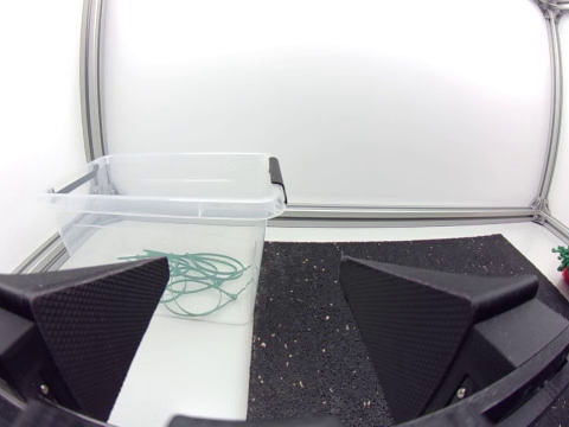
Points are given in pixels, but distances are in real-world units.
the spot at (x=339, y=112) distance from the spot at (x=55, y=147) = 57.3 cm
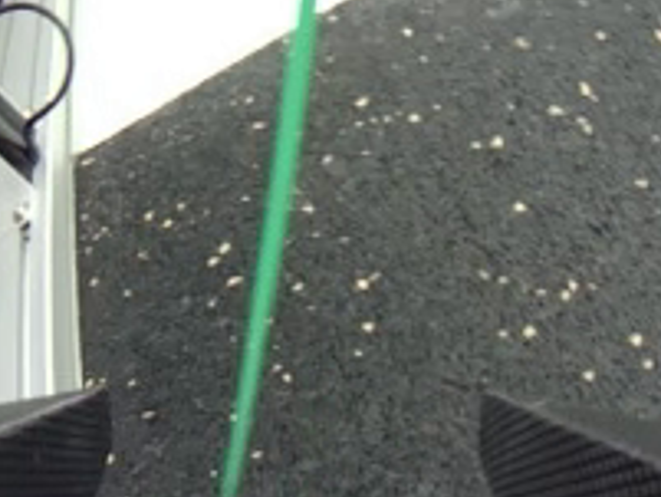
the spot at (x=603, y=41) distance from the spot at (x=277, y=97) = 18.7 cm
